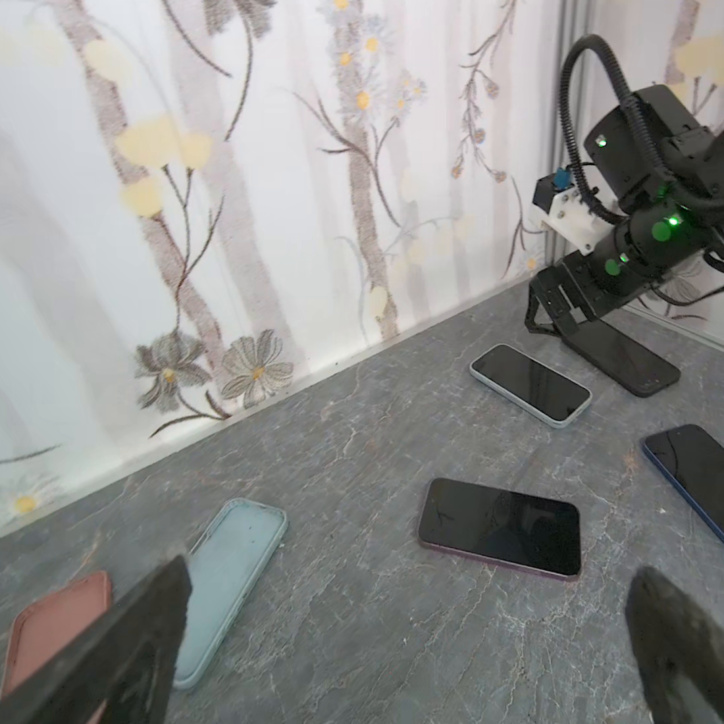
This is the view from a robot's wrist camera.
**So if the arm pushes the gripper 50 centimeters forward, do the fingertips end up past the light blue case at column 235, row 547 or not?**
Yep

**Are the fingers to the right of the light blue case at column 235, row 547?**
Yep

